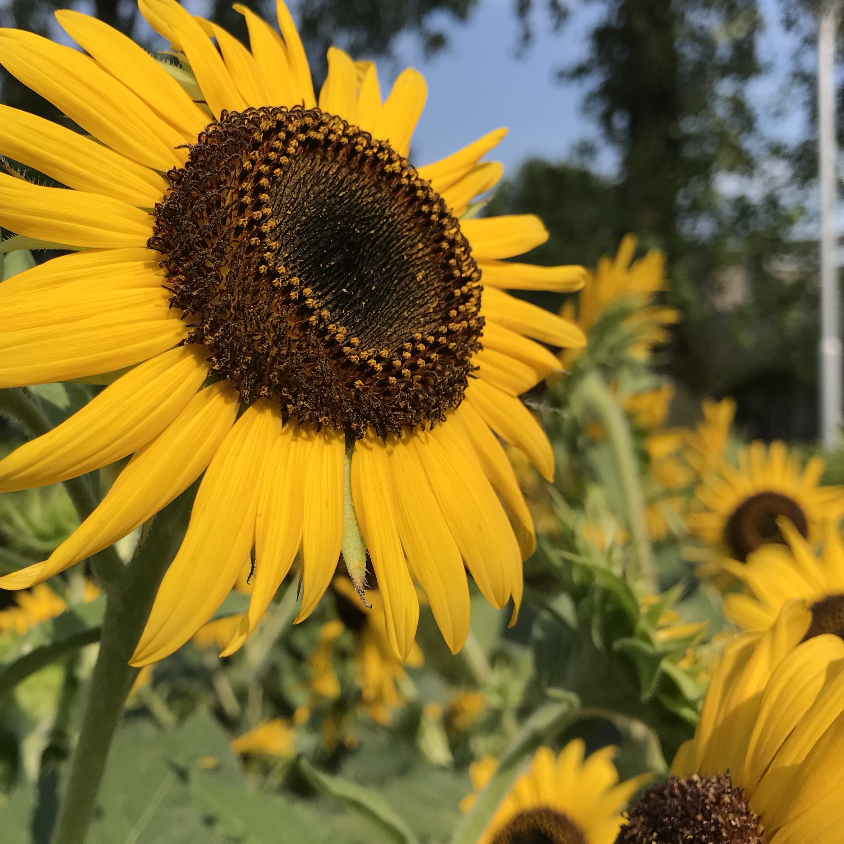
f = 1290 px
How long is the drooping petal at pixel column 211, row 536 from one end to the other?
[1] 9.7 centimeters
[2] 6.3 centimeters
[2]
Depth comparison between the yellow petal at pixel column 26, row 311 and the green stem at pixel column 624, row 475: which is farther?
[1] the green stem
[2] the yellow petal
[1]
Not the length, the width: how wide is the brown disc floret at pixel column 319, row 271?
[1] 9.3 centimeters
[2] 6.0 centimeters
[1]
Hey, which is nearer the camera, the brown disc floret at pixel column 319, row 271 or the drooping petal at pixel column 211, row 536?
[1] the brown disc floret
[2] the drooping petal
[2]
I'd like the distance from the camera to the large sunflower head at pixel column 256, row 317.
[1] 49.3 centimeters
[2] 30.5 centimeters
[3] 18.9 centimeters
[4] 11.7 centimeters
[2]
